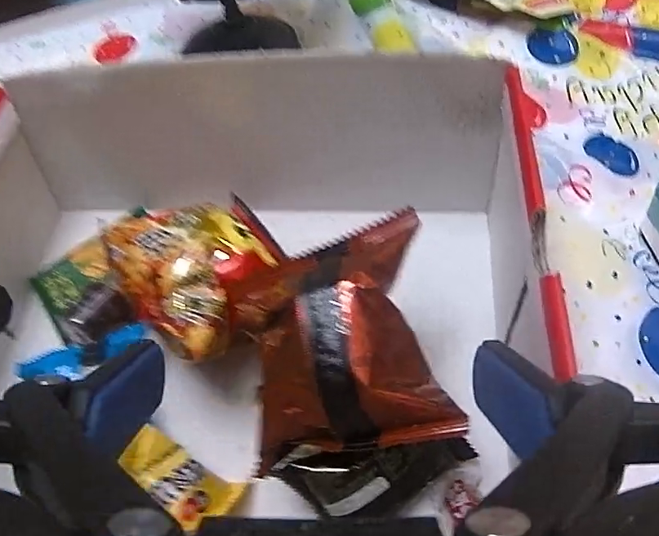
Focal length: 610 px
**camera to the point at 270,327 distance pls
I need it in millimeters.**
around 232 mm

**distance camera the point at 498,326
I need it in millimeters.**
around 306 mm

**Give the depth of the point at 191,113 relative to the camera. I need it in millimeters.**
around 310 mm

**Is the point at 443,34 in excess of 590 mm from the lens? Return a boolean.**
false

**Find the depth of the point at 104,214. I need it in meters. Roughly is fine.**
around 0.37 m

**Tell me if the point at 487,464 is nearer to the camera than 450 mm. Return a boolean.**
true

